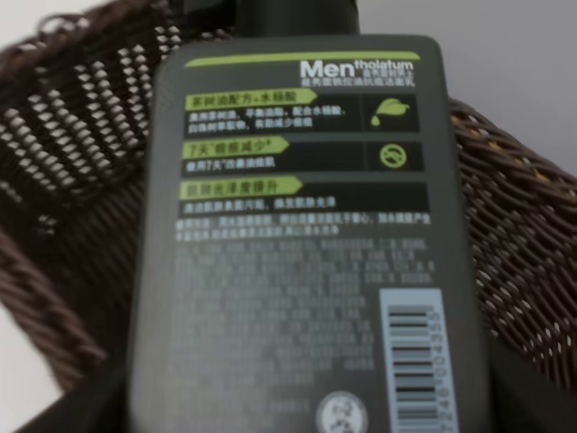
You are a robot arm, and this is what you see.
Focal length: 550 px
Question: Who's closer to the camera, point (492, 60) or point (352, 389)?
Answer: point (352, 389)

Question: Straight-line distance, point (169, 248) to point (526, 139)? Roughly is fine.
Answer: 34 centimeters

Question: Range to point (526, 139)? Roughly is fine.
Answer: 39 centimeters

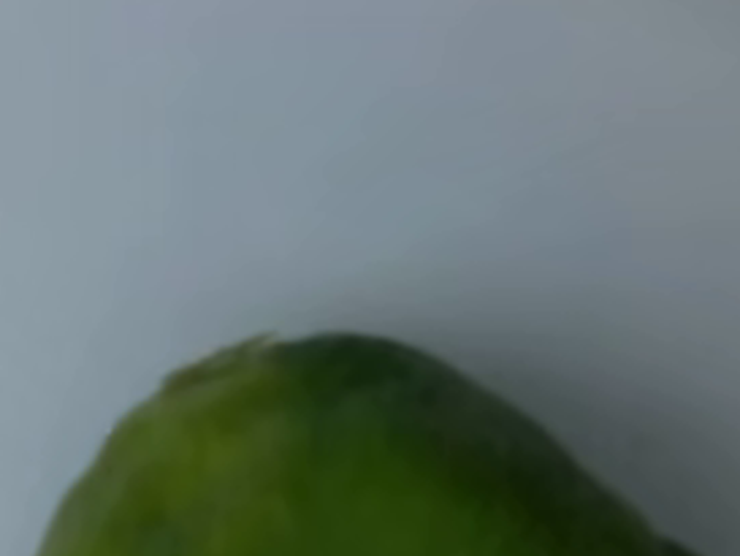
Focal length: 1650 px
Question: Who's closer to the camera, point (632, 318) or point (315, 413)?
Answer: point (315, 413)

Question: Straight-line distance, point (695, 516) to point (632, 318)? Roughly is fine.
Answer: 2 centimeters

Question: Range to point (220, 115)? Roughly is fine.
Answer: 18 centimeters

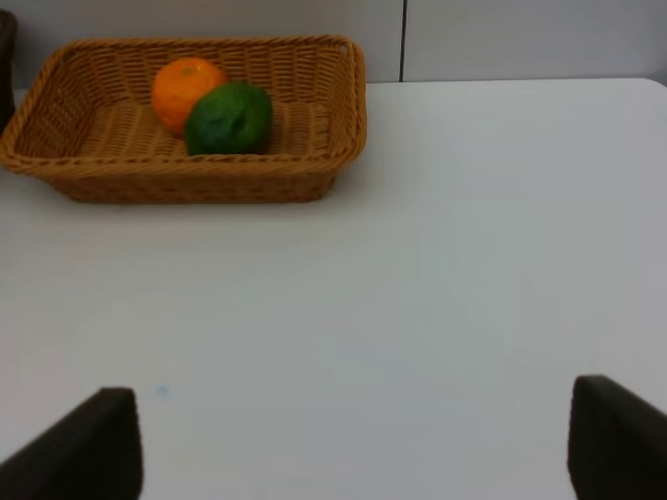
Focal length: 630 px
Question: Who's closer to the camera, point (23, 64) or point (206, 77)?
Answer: point (206, 77)

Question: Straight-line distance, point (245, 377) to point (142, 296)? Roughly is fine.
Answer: 11 centimeters

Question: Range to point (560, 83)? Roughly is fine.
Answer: 67 centimeters

